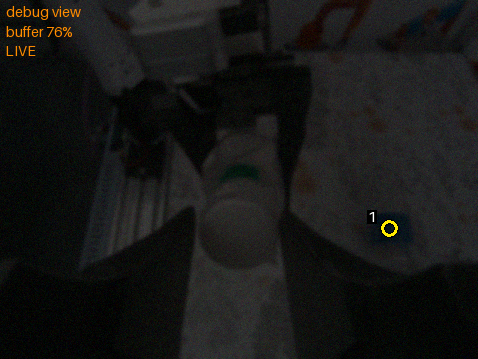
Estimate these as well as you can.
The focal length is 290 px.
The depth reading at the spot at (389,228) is 45.6 centimeters.
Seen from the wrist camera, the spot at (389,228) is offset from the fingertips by 23.4 centimeters to the right.
